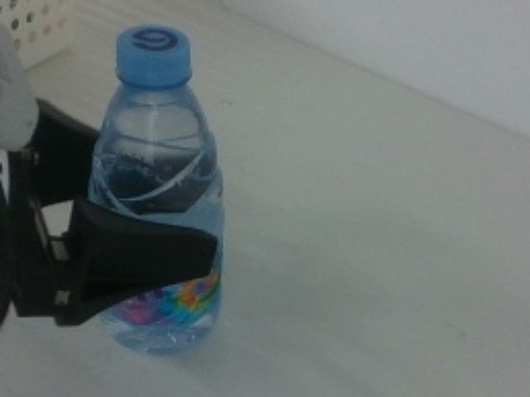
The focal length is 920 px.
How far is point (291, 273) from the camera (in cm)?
52.4
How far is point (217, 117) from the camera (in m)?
0.654
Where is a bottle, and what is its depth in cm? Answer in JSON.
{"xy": [156, 177], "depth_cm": 39.4}
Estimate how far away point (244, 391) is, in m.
0.450
